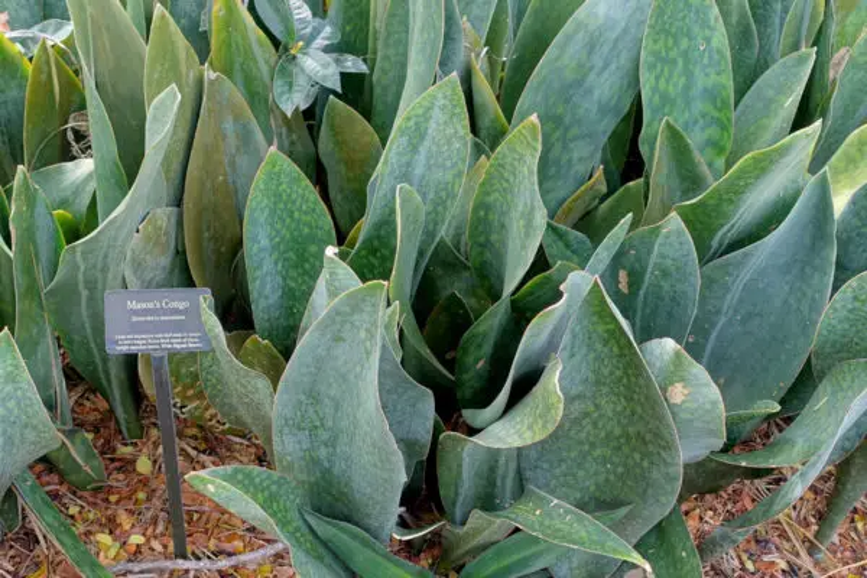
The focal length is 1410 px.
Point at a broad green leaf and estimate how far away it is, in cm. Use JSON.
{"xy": [111, 270], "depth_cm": 174.0}
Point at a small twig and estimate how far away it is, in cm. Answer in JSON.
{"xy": [200, 564], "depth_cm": 181.8}
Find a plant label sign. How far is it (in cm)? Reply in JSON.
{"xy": [155, 321], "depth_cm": 160.6}
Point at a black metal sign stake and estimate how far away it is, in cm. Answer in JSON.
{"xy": [169, 450], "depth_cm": 170.6}
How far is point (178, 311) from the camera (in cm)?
160.5
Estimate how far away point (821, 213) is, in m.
1.685
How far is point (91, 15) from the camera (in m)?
1.818
